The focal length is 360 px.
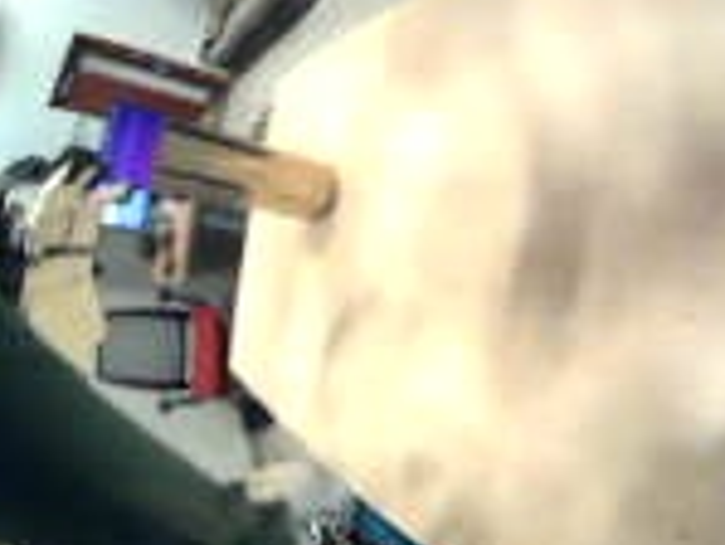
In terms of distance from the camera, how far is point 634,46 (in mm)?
242

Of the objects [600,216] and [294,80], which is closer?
[600,216]

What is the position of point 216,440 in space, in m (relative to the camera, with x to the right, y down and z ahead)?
(-0.964, 1.117, 2.236)

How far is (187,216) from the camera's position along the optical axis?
1.454 m

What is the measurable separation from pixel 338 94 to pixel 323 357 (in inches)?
18.45

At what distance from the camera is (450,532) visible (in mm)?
355

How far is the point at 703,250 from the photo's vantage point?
20.6 cm

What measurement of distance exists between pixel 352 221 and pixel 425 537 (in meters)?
0.440

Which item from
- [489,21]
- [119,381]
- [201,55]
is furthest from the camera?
[201,55]

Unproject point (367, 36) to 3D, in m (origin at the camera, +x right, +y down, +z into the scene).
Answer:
(0.004, -0.424, 0.578)

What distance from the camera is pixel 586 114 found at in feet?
0.934

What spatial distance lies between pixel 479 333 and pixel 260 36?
3.698m

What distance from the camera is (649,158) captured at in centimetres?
24.0

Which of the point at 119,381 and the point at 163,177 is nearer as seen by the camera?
the point at 163,177

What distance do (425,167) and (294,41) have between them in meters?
2.856

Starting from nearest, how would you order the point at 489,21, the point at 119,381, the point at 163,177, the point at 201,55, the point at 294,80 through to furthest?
the point at 489,21, the point at 163,177, the point at 294,80, the point at 119,381, the point at 201,55

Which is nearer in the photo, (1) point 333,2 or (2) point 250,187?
(2) point 250,187

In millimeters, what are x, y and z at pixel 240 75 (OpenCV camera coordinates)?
(-1320, -2058, 3444)

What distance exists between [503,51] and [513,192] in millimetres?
176

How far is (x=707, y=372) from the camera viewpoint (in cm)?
19.6

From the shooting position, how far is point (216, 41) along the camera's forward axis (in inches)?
123.96

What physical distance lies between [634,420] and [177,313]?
2204 mm

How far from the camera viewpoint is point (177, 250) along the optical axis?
151.6 centimetres
